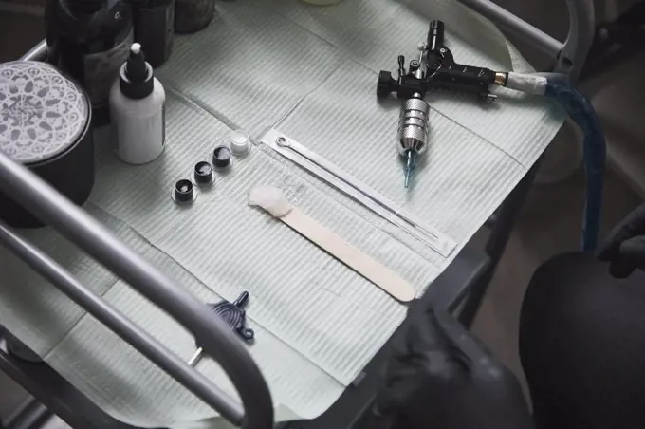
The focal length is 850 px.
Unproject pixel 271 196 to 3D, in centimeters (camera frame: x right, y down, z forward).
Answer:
(-5, -2, 80)

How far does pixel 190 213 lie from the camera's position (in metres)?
0.79

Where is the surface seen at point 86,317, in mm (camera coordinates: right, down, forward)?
(-200, 87, 727)

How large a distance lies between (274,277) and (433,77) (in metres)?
0.28

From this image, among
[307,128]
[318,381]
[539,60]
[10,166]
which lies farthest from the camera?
[539,60]

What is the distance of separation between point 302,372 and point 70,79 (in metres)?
0.32

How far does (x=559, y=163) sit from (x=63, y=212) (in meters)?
1.13

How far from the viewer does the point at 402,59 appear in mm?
895

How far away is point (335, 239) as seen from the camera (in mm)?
792

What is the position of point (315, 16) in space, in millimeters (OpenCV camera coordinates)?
(-8, -219, 946)

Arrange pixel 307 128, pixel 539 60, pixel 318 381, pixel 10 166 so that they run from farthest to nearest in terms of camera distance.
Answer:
1. pixel 539 60
2. pixel 307 128
3. pixel 318 381
4. pixel 10 166

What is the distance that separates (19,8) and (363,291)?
0.94 metres

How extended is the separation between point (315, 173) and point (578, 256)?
0.92 feet

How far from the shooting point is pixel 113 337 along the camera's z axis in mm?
722

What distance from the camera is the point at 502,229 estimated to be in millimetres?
1043

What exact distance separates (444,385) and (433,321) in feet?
0.35

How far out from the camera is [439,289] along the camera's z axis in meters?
0.97

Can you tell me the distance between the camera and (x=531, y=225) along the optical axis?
149 centimetres

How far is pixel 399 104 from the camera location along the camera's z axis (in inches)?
35.1

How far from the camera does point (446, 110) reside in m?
0.89

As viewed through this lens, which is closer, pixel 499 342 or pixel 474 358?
pixel 474 358

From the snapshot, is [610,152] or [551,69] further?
[610,152]

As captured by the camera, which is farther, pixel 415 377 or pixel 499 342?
pixel 499 342
